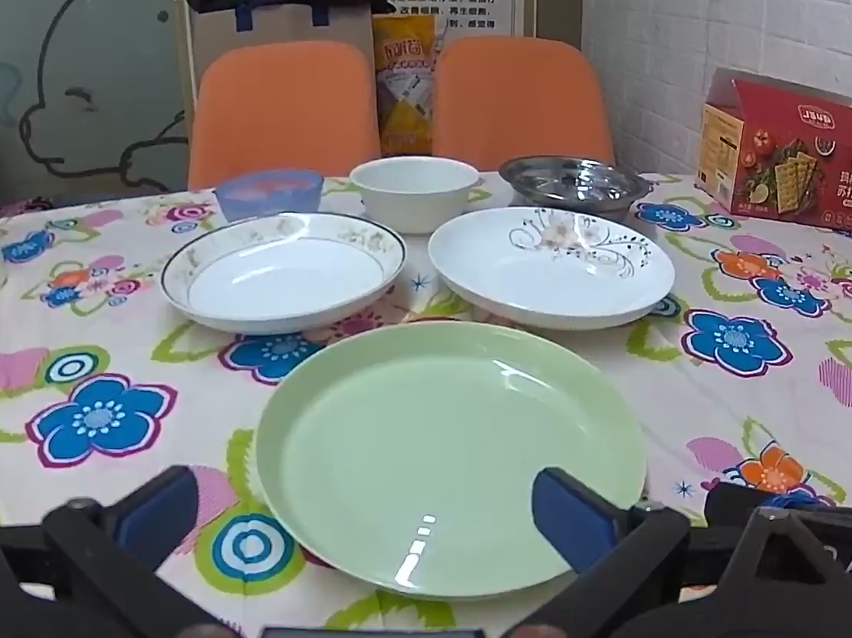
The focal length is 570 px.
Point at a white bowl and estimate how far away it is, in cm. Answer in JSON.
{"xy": [414, 195], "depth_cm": 44.9}
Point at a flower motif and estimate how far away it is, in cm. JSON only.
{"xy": [113, 415], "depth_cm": 29.7}
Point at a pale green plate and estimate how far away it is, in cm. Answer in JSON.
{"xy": [401, 450], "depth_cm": 27.1}
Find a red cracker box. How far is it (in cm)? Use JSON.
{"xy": [786, 151], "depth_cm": 48.7}
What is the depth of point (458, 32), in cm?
135.1
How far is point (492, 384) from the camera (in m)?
0.311
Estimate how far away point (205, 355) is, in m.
0.344
